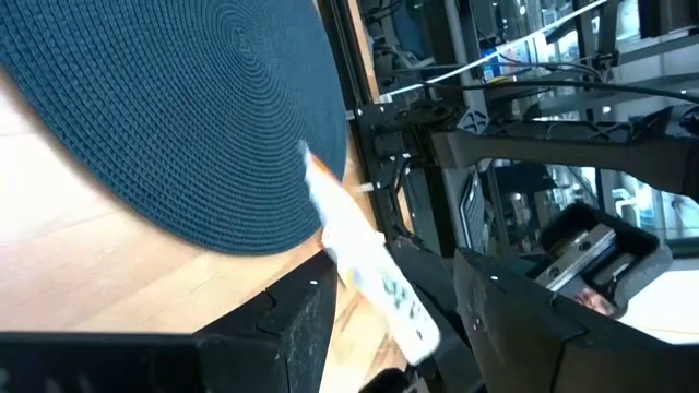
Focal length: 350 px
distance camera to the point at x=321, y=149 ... 41.9 cm
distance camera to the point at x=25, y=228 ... 15.8 cm
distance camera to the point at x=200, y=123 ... 25.9 cm
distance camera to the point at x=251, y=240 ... 28.9 cm
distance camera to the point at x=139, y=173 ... 20.8 cm
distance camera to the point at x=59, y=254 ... 16.8 cm
